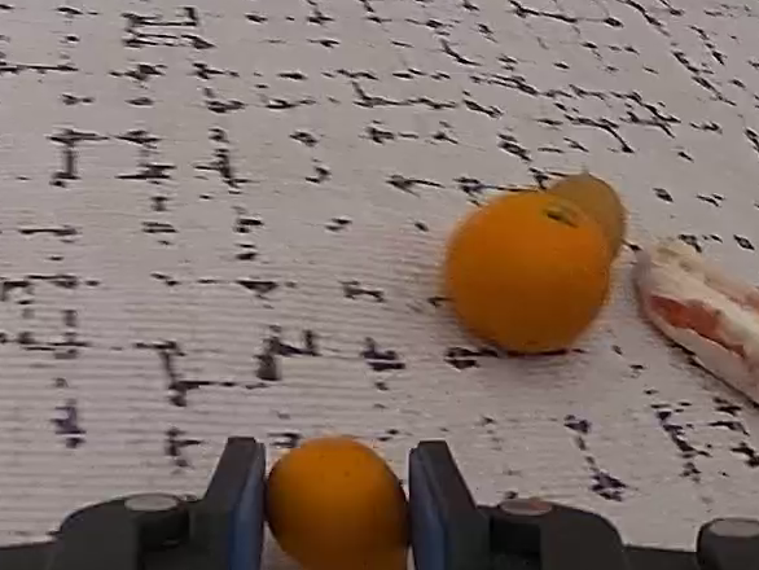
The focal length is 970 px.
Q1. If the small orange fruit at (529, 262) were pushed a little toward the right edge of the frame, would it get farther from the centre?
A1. Yes.

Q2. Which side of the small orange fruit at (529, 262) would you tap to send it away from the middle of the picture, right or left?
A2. Left.

